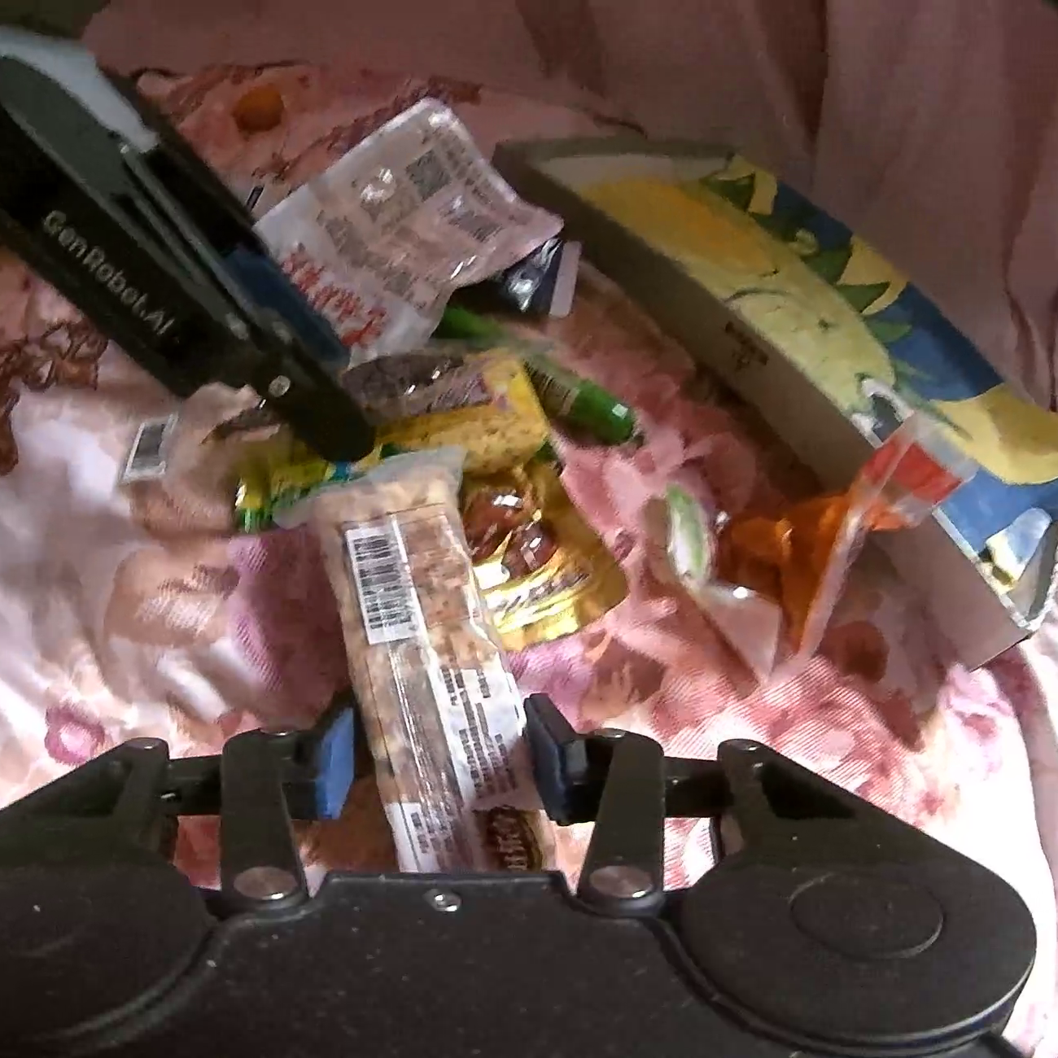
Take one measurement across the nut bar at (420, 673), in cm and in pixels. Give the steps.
Actual size ≈ 3.2 cm
Edges: (355, 689), (502, 654)
Apparent size = √((502 − 355)² + (689 − 654)²) = 151 px
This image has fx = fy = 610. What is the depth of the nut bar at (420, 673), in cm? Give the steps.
Depth = focal length × actual size ÷ apparent size = 610 × 3.2 ÷ 151 = 12.9 cm
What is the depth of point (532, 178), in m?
0.263
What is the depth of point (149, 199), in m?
0.101
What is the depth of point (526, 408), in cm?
19.9
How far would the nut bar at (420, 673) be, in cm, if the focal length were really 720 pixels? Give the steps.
Depth = focal length × actual size ÷ apparent size = 720 × 3.2 ÷ 151 = 15.3 cm
